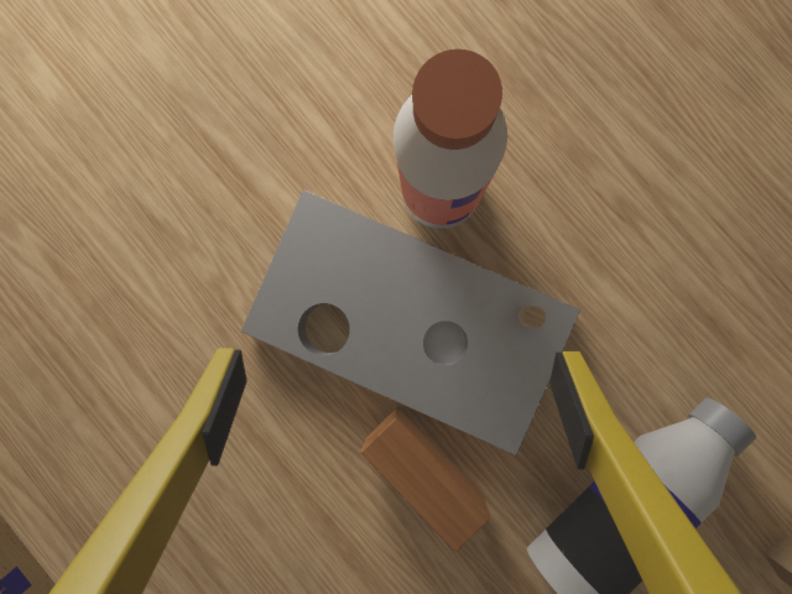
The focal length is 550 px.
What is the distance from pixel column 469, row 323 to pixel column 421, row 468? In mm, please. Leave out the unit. 83
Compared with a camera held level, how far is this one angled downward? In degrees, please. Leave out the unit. 87
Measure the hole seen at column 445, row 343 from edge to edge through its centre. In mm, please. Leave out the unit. 25
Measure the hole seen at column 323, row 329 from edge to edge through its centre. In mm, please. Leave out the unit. 30
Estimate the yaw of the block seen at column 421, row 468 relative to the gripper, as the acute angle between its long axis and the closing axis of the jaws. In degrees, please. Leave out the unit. 45
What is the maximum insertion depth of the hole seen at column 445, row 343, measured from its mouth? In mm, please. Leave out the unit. 12
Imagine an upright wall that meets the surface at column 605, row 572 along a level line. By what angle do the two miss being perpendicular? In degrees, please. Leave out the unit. 4
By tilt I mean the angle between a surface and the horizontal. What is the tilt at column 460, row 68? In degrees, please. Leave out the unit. 0
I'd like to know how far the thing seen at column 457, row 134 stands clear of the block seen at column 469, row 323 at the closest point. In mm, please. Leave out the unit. 11
